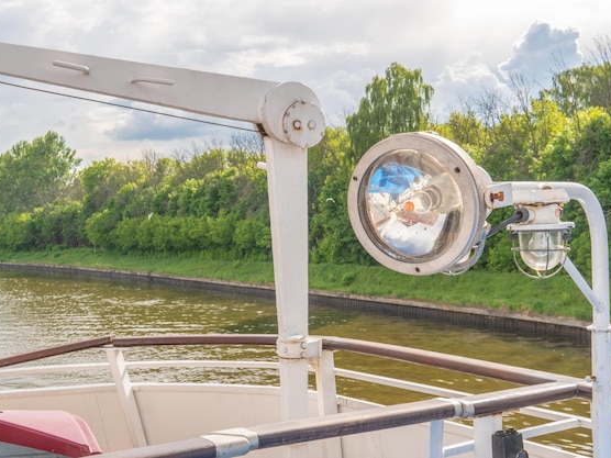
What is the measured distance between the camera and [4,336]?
22839 mm

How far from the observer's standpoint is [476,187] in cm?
200

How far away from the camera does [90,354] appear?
19.3m

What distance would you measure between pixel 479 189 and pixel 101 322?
24.7 m

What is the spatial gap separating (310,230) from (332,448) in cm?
2944

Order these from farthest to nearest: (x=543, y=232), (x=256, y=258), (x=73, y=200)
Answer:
(x=73, y=200) > (x=256, y=258) > (x=543, y=232)

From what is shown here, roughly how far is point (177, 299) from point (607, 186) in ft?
58.2

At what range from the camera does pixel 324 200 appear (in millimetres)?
31990

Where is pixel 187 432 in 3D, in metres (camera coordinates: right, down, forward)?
(-0.64, 1.10, 4.04)

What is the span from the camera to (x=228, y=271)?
1394 inches

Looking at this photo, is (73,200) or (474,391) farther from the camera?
(73,200)

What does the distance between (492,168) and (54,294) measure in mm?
20296

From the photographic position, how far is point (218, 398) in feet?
12.9

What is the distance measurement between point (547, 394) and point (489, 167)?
81.5ft

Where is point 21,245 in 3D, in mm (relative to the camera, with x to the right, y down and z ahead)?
(-22228, 1290, 58437)

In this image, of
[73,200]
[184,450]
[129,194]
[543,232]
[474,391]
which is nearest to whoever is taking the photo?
[184,450]

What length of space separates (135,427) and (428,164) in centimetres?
259

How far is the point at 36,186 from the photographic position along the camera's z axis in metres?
72.0

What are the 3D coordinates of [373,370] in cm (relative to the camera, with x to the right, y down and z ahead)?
(149, 313, 1634)

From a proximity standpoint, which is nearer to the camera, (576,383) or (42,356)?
(576,383)

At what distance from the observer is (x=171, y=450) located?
5.01ft

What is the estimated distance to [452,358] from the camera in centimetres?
258

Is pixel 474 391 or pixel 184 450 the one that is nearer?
pixel 184 450
